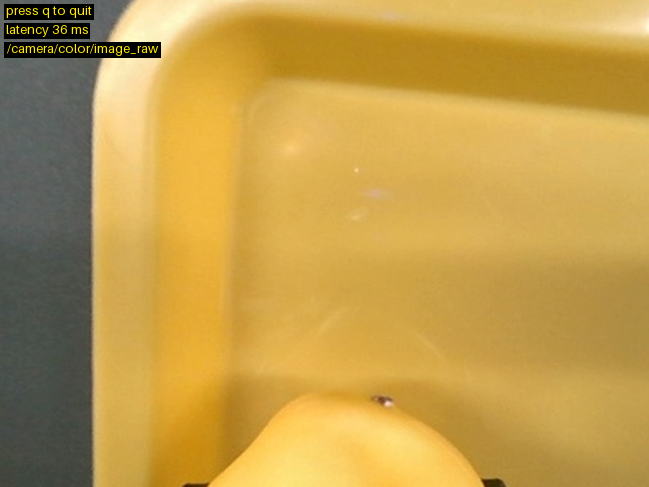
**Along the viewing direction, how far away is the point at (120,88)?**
5.6 inches.

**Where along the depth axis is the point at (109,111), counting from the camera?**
5.6 inches.

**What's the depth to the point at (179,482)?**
6.5 inches.

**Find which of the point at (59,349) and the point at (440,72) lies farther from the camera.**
The point at (59,349).

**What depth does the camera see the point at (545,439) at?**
6.7 inches.

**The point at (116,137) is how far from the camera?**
5.7 inches.

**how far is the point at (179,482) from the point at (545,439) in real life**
4.0 inches.

